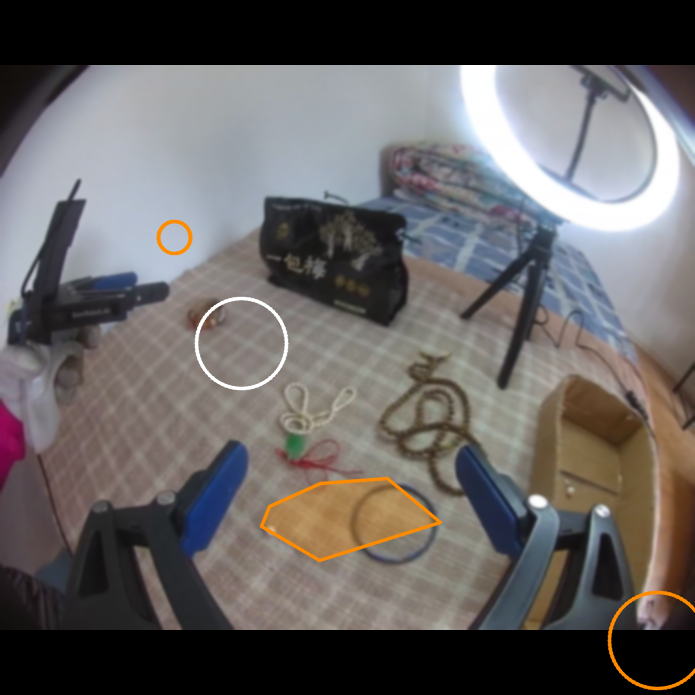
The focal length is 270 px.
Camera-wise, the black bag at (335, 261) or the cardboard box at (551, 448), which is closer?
cardboard box
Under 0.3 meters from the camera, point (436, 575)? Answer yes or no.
yes
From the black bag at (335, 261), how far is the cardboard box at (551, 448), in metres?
0.33
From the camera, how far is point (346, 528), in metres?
0.19
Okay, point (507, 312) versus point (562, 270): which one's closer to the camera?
point (507, 312)
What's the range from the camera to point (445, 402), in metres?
0.27
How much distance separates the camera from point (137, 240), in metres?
0.33
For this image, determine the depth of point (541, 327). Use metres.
0.38
